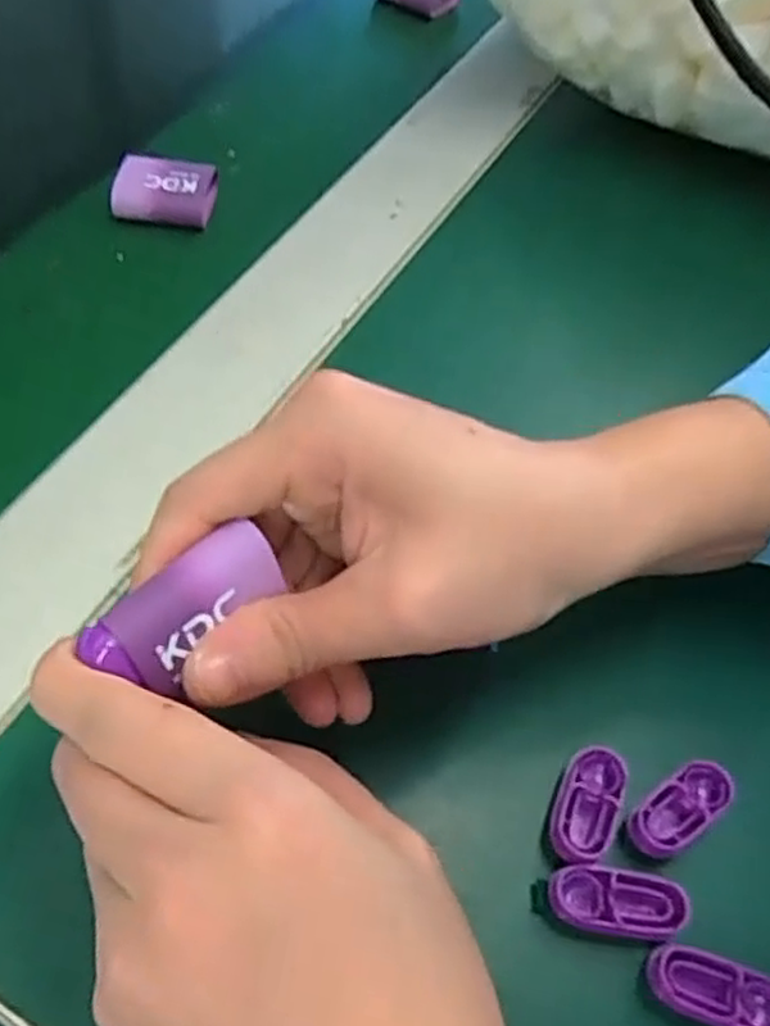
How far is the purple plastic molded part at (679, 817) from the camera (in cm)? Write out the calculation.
Opposite edges: (633, 851), (727, 771)
Physical size ≈ 3.5 cm
Apparent size = √((727 - 633)² + (851 - 771)²) = 123 px
Focal length ≈ 880 px
Distance from the camera = focal length · physical size / apparent size = 880 · 3.5 / 123 = 25.0 cm
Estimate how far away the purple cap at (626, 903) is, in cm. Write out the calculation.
Opposite edges: (546, 893), (689, 914)
Physical size ≈ 3.8 cm
Apparent size = √((689 - 546)² + (914 - 893)²) = 145 px
Distance from the camera = focal length · physical size / apparent size = 880 · 3.8 / 145 = 23.1 cm
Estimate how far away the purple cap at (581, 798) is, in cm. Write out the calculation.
Opposite edges: (603, 746), (570, 865)
Physical size ≈ 3.4 cm
Apparent size = √((603 - 570)² + (865 - 746)²) = 123 px
Distance from the camera = focal length · physical size / apparent size = 880 · 3.4 / 123 = 24.3 cm
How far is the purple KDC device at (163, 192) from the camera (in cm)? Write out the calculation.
Opposite edges: (111, 185), (217, 198)
Physical size ≈ 4.8 cm
Apparent size = √((217 - 111)² + (198 - 185)²) = 107 px
Distance from the camera = focal length · physical size / apparent size = 880 · 4.8 / 107 = 39.5 cm
